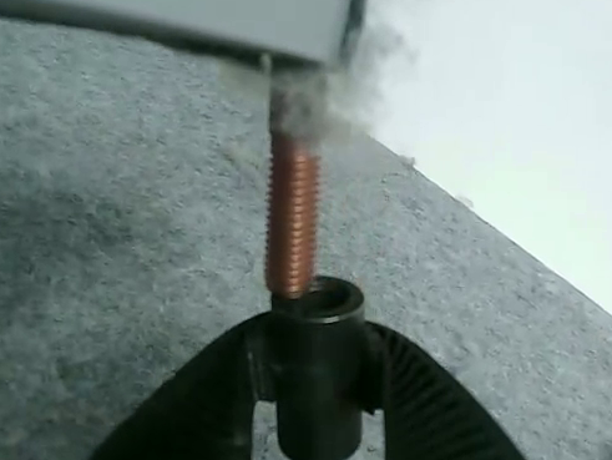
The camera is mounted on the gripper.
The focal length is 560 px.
Operator: Compare the depth of the spot at (x=171, y=444) and the short black sleeve @ (x=312, y=402). Which is farther?
Robot: the short black sleeve @ (x=312, y=402)
Operator: Tell me which of the spot at (x=592, y=129) and the spot at (x=593, y=443) is more distant from the lens.
Robot: the spot at (x=592, y=129)
Operator: How far into the scene is the spot at (x=377, y=3), counting from the camera? Roughly is fine. Write numbers in words.
Robot: nineteen inches
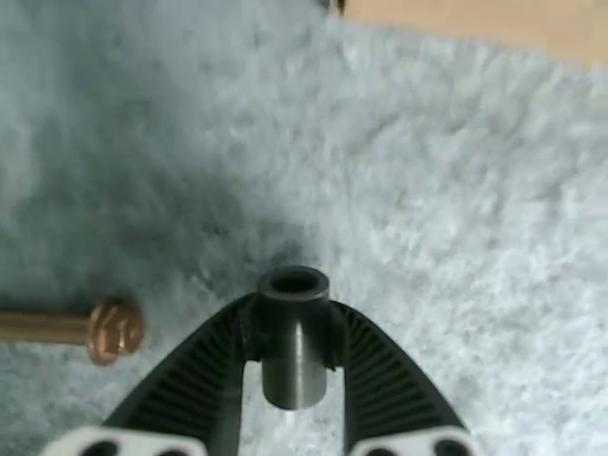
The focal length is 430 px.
Operator: How far into the scene is the bolt @ (x=66, y=328), counting from the camera? Roughly is fine. Write numbers in words.
Robot: five inches
